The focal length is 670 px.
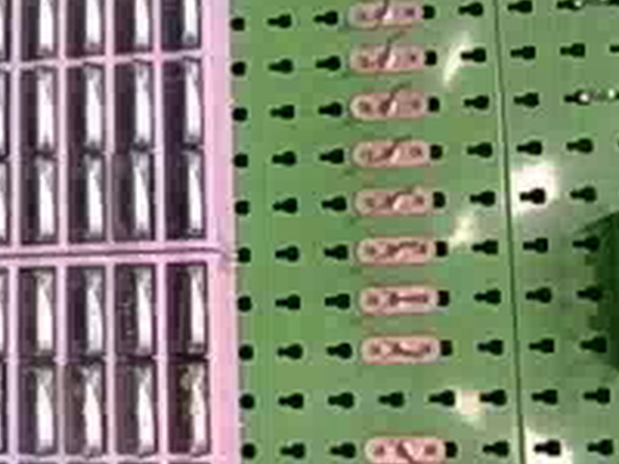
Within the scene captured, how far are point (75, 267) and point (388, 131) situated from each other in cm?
34.6

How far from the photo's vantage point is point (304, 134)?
704 millimetres

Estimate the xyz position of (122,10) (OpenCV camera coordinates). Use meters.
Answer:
(-0.160, -0.189, 0.561)

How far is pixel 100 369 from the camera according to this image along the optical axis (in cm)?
52.2

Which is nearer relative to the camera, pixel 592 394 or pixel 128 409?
pixel 128 409

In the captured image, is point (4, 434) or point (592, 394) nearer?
point (4, 434)

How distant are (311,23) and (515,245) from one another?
313mm

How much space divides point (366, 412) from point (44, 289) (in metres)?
0.336

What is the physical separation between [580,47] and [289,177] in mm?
327

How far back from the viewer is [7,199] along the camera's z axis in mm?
543

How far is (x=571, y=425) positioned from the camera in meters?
0.671

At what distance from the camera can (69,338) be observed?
529mm

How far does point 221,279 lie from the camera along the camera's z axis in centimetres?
58.3

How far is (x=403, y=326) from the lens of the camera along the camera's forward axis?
2.236 feet

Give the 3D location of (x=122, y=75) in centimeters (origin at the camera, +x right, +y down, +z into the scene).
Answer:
(-16.0, -13.3, 55.8)

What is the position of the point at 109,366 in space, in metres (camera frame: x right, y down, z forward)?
(-0.161, 0.109, 0.523)

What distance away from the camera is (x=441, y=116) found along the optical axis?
27.76 inches

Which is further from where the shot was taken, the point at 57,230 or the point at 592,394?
the point at 592,394

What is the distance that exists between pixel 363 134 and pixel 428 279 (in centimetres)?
16.3

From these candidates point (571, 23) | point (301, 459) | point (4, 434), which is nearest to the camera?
point (4, 434)

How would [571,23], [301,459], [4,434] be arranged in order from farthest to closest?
[571,23], [301,459], [4,434]

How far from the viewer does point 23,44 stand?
55.8 centimetres

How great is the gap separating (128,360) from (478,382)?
0.348 meters
